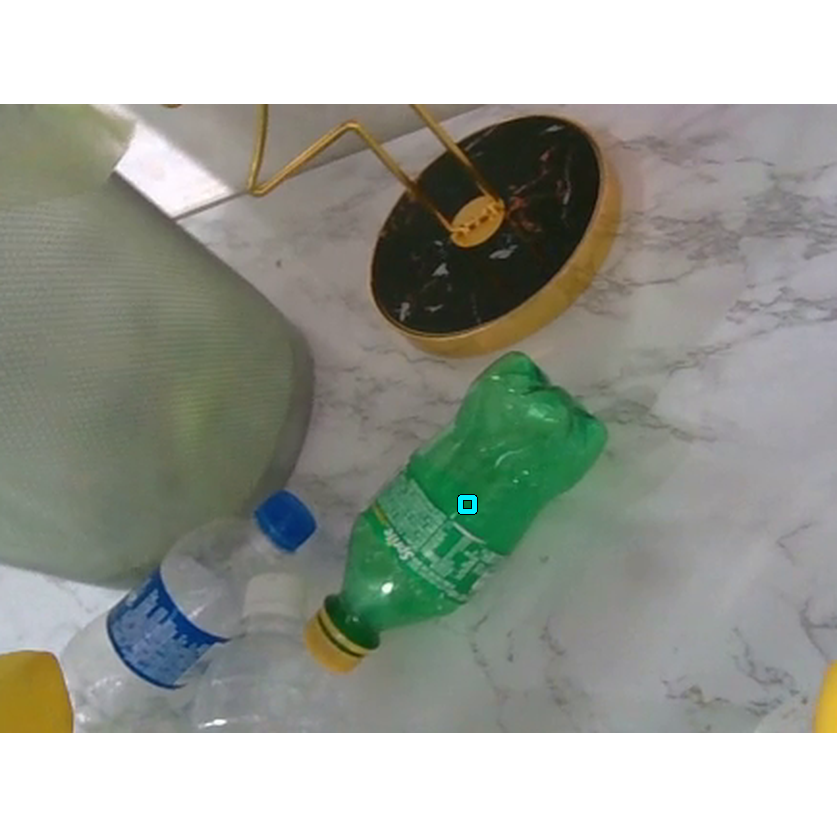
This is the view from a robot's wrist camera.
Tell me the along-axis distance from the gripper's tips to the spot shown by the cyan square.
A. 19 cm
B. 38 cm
A
